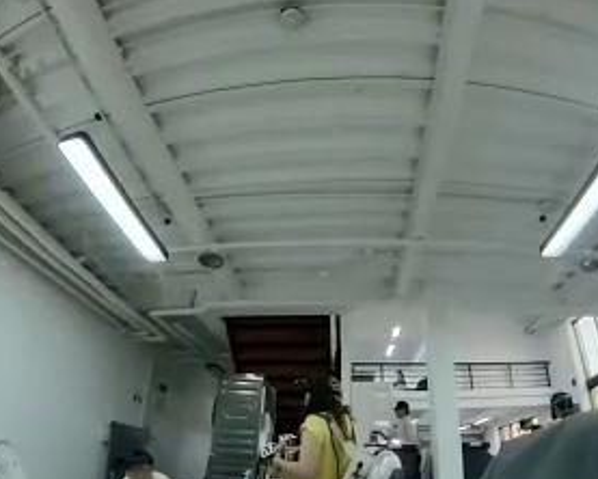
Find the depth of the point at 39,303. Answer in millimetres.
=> 2714mm
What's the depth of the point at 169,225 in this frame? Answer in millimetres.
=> 2816mm
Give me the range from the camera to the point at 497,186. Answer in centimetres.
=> 221.0cm
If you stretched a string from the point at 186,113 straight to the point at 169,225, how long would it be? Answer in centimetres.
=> 111.3cm
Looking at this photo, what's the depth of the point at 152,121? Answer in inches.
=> 80.5in
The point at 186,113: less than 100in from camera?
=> Yes
